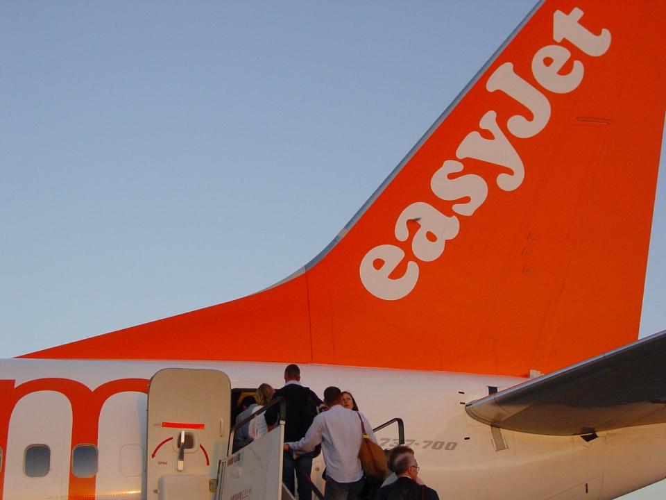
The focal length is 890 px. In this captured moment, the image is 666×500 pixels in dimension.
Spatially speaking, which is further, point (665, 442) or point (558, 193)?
point (558, 193)

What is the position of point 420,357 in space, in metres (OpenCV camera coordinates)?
(0.95, 1.17, 9.69)

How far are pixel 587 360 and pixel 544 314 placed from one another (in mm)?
3061

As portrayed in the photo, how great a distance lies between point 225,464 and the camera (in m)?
7.19

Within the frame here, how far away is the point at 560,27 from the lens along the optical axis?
11.0 meters

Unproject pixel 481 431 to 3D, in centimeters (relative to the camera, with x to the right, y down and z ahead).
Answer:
(142, 173, 852)

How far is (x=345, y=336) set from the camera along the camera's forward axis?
9.60 metres

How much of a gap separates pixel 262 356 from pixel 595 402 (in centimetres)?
340

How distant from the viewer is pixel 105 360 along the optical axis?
8.90m

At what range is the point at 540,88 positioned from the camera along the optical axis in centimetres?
1081

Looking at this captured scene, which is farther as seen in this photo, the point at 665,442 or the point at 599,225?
the point at 599,225

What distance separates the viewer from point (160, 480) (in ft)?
23.9

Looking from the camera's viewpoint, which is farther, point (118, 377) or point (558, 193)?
point (558, 193)

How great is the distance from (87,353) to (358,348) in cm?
280

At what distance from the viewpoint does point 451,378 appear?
9.12 m

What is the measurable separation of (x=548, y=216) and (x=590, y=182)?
0.69m

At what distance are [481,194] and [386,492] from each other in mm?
5138

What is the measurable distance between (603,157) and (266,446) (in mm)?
6290

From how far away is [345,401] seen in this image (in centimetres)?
732

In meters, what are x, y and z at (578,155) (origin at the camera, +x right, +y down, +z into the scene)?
(2.95, -1.13, 10.69)

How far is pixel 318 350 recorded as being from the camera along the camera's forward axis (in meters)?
9.45
